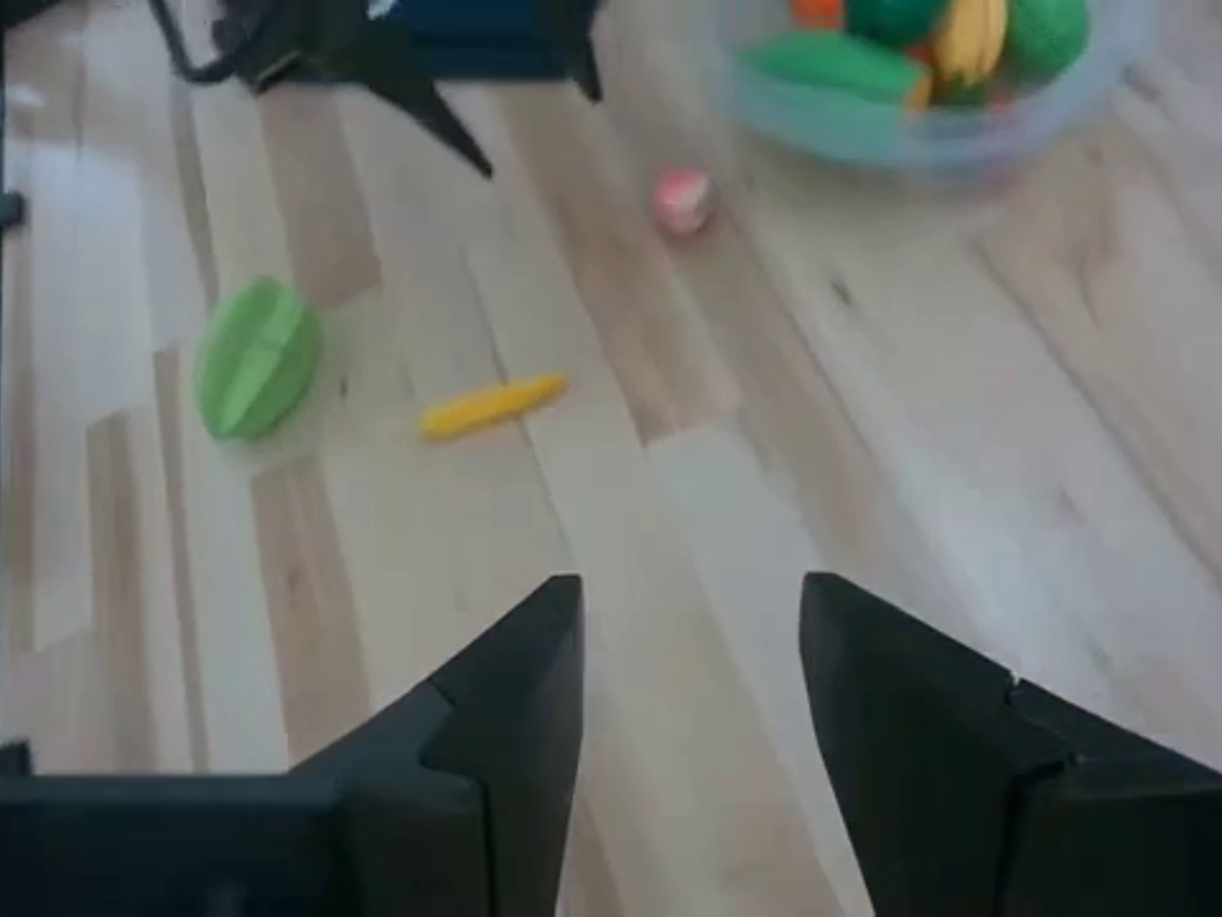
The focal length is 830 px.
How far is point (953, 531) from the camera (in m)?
0.298
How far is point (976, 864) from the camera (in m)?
0.064
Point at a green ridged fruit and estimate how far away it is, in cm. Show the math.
Position in the image: (260, 347)
Edges: (224, 439), (287, 289)
Apparent span = √((287 - 224)² + (439 - 289)²) = 163 px
Physical span ≈ 7.6 cm
Depth = focal length · physical span / apparent span = 830 · 7.6 / 163 = 38.7 cm
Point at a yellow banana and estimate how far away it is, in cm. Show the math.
Position in the image: (492, 406)
Edges: (421, 429), (566, 380)
Apparent span = √((566 - 421)² + (429 - 380)²) = 153 px
Physical span ≈ 6.8 cm
Depth = focal length · physical span / apparent span = 830 · 6.8 / 153 = 36.9 cm
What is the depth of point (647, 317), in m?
0.368
